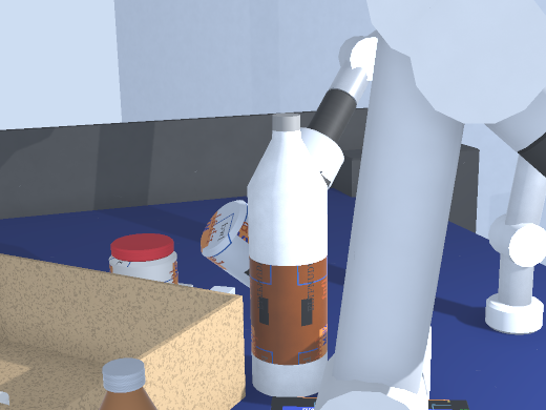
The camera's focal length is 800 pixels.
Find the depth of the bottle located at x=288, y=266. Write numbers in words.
Eighty-six centimetres

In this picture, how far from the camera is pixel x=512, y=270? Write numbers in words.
One hundred four centimetres

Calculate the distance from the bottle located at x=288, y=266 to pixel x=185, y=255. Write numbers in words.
Fifty-eight centimetres

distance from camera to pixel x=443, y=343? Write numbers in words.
One hundred three centimetres

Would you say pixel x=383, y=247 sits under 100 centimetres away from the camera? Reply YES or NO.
YES

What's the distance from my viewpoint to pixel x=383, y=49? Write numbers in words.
Fifty-seven centimetres

